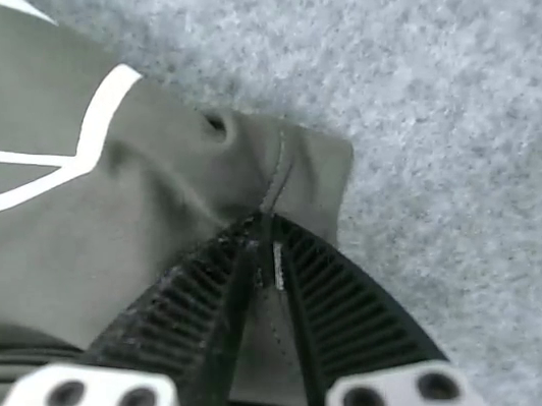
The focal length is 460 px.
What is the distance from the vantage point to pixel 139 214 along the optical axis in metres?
0.123

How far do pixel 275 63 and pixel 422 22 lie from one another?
37mm

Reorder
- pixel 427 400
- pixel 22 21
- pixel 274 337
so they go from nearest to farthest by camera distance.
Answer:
pixel 427 400
pixel 22 21
pixel 274 337

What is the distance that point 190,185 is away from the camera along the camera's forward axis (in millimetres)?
122

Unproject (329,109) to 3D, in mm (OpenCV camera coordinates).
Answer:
(15, -24, 117)

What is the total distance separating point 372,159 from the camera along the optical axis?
123 millimetres

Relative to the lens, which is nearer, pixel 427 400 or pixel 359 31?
pixel 427 400

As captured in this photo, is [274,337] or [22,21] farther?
[274,337]

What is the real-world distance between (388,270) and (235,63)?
0.238 feet

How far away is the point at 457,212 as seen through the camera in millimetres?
129

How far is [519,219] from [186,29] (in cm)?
10.3

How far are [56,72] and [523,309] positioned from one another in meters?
0.145

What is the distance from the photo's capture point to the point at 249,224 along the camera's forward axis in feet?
0.407

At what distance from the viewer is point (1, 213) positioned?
0.404ft

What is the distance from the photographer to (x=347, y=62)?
0.113 m

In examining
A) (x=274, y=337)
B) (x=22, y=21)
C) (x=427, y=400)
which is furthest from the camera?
(x=274, y=337)

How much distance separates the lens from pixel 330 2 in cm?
10.8

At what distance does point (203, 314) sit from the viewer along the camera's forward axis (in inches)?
3.83

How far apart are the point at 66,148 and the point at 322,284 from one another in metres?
0.071

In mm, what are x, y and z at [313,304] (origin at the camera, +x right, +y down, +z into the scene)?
(9, 22, 100)

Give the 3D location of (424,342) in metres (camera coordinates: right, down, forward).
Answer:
(0.029, 0.026, 0.087)

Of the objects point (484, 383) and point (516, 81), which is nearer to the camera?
point (516, 81)

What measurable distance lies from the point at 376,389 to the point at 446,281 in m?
0.071
